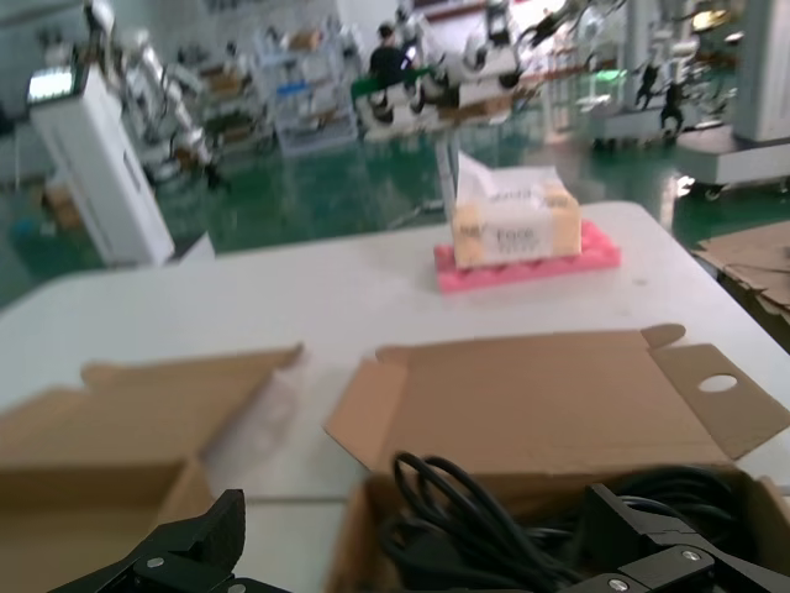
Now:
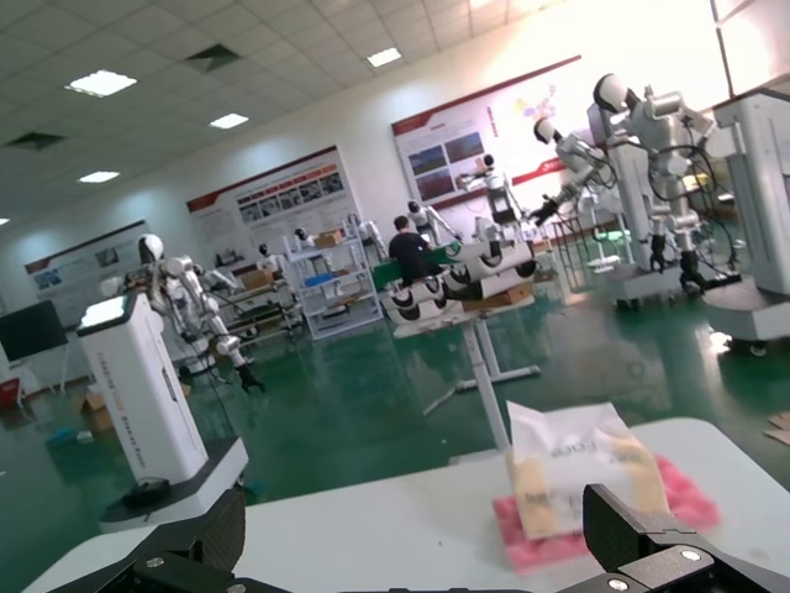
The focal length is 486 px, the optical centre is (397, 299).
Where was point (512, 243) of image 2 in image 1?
[498, 50]
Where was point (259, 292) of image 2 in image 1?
[227, 99]
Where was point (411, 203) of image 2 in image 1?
[400, 10]
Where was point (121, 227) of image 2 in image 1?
[64, 4]
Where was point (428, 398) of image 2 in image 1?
[394, 215]
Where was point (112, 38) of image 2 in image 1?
out of view
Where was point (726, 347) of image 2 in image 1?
[685, 190]
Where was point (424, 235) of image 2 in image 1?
[409, 52]
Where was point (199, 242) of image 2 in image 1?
[158, 32]
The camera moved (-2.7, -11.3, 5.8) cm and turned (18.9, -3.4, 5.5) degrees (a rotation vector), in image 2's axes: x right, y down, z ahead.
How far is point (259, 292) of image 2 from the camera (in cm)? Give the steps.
In image 1: (227, 99)
Lens distortion: small
Without the rotation = (227, 99) rotated by (-18.9, 3.4, -5.5) degrees = (260, 285)
Shift in y = 285 - 292 = -7 px, too small to triangulate
Depth by eye ≈ 573.6 cm
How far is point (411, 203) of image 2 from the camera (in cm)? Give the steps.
In image 1: (400, 10)
Lens distortion: small
Without the rotation = (400, 10) rotated by (-18.9, 3.4, -5.5) degrees = (410, 196)
Shift in y = 196 - 203 = -7 px, too small to triangulate
Depth by eye ≈ 559.6 cm
